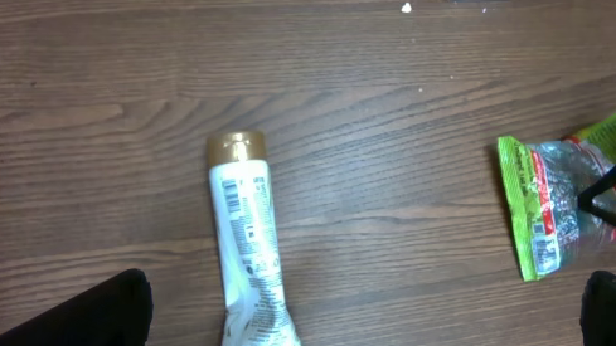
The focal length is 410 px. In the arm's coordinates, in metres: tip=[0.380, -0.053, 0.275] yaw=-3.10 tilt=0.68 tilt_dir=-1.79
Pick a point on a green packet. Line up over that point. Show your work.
Green packet: at (551, 169)
Spot straight below the gripper: (295, 246)
Offset right in the picture ~ 0.236 m
Offset up in the picture ~ 0.073 m
Picture right, in the arm's axes = (cos(yaw), sin(yaw)) = (cos(-3.10), sin(-3.10)) = (-0.999, -0.042)
Picture up, in the arm's axes = (-sin(yaw), cos(yaw)) = (0.042, -0.999)
Move = offset right * picture right + offset up * picture up = 0.236 * (-0.999, -0.042) + 0.073 * (0.042, -0.999) = (-0.233, -0.083) m
Target = tip + move = (0.380, -0.053) + (-0.233, -0.083) = (0.147, -0.136) m
Distance to move = sqrt((-0.233)**2 + (-0.083)**2) = 0.247 m
Lined up before moving (within 0.02 m)? 0.247 >= 0.02, so no
